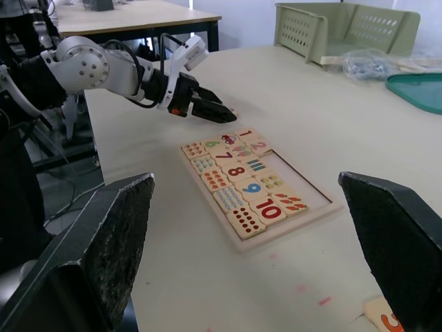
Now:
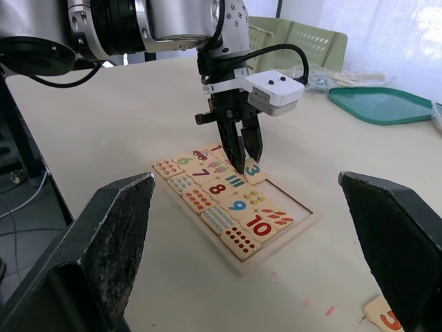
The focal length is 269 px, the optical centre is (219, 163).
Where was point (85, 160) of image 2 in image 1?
[125, 140]
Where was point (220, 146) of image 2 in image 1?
[250, 132]
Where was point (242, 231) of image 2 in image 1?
[250, 212]
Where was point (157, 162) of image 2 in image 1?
[186, 144]
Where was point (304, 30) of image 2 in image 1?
[369, 12]
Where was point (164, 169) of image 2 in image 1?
[190, 151]
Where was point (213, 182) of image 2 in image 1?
[234, 165]
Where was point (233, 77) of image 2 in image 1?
moved
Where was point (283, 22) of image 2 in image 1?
[347, 6]
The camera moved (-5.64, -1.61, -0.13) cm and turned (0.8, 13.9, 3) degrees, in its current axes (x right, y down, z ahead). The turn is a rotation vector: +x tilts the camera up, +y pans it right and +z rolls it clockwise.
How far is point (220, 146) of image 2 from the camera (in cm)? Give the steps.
Match in image 1: (250, 132)
Lens distortion: small
Without the rotation = (250, 132) rotated by (-0.8, -13.9, -3) degrees = (183, 136)
Parallax in x = 183 − 220 = -37 px
Pixels from centre = 183 − 219 = -36 px
Depth = (focal length × move right − pixels from centre × move ahead) / parallax = (269 × (-5.64) − (-36) × (-0.13)) / (-37) = (-1517.16 − 4.68) / (-37) = -1521.84 / (-37) = 41.1 cm
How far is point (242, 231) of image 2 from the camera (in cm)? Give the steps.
Match in image 1: (250, 212)
Lens distortion: small
Without the rotation = (250, 212) rotated by (-0.8, -13.9, -3) degrees = (187, 216)
Parallax in x = 187 − 242 = -55 px
Pixels from centre = 187 − 219 = -32 px
Depth = (focal length × move right − pixels from centre × move ahead) / parallax = (269 × (-5.64) − (-32) × (-0.13)) / (-55) = (-1517.16 − 4.16) / (-55) = -1521.32 / (-55) = 27.7 cm
